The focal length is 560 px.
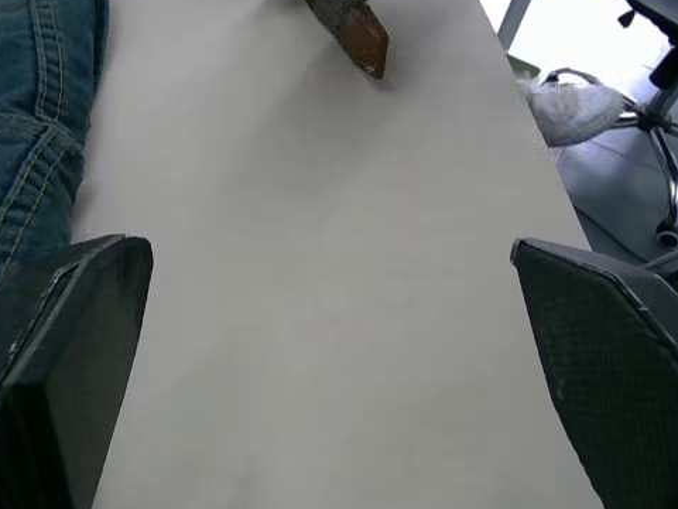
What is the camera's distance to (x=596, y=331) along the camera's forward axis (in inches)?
3.07

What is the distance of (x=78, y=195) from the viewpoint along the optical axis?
0.238 metres

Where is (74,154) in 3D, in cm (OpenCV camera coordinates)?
(-10.9, -4.1, 22.1)

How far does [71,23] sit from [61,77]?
43 millimetres

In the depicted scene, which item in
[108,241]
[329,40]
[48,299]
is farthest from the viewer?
[329,40]

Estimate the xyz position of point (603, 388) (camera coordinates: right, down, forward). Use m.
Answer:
(0.035, 0.018, 0.077)

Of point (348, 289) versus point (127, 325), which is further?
point (348, 289)

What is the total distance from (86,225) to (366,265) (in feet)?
0.390

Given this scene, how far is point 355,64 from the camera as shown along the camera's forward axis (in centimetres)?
30.8

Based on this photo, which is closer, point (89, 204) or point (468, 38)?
point (89, 204)

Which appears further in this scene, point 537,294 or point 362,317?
point 362,317

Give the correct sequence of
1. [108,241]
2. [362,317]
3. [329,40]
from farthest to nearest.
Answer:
[329,40] → [362,317] → [108,241]

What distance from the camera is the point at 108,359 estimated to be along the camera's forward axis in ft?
0.247

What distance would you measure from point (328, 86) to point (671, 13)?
37.30 inches

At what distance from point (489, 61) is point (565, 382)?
0.932ft

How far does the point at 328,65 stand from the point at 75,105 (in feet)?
0.443

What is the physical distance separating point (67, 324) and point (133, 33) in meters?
0.300

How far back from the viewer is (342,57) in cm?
31.2

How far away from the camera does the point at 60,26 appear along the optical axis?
26.0cm

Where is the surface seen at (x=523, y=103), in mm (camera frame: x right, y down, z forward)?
(102, -84, 310)

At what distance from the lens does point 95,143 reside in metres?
0.259

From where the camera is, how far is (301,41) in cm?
31.7

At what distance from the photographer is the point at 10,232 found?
0.598 ft
